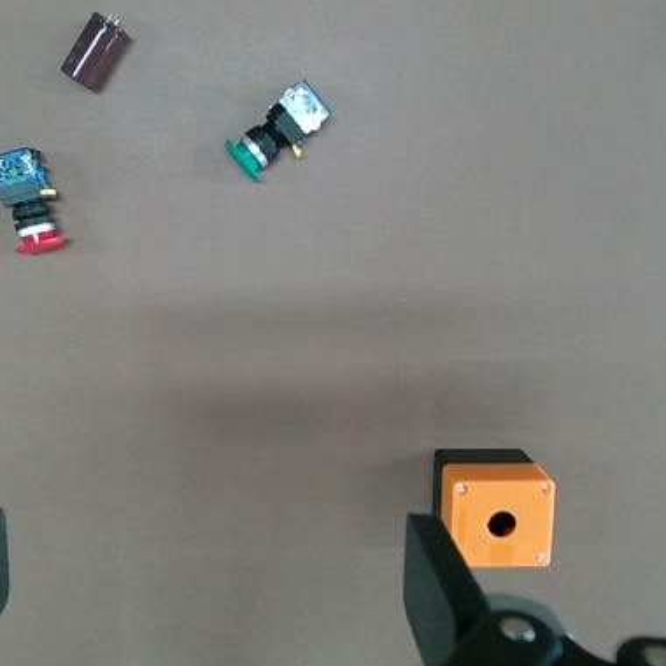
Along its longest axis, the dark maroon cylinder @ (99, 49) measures 54 mm.
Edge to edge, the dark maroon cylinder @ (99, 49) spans 33 mm.
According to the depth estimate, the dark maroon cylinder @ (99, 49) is 508 mm from the camera.
